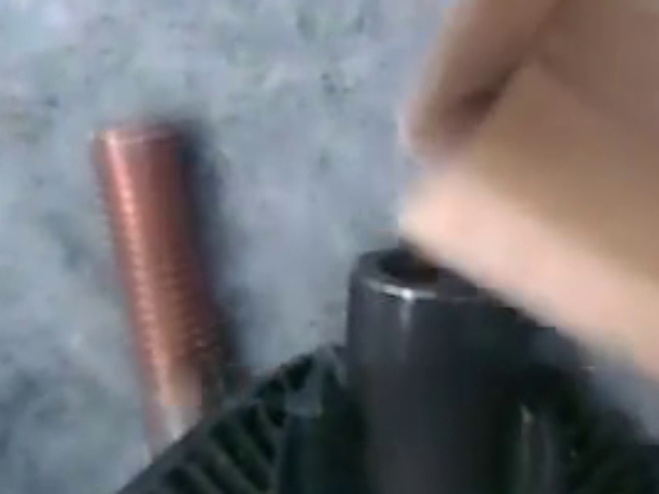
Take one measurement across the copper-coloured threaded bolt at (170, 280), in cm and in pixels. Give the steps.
Real span ~ 1.1 cm
Edge pixels: (125, 290), (214, 272)
Span in pixels = sqrt((214 - 125)**2 + (290 - 272)**2) = 91 px
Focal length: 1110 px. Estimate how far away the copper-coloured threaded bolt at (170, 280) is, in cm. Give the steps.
Distance from the camera = focal length * real span / span in pixels = 1110 * 1.1 / 91 = 13.4 cm
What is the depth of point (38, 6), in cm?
13.2
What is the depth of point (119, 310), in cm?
13.9
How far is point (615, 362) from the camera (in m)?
0.132
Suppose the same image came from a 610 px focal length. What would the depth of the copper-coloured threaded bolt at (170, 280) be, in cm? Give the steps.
Distance from the camera = focal length * real span / span in pixels = 610 * 1.1 / 91 = 7.4 cm
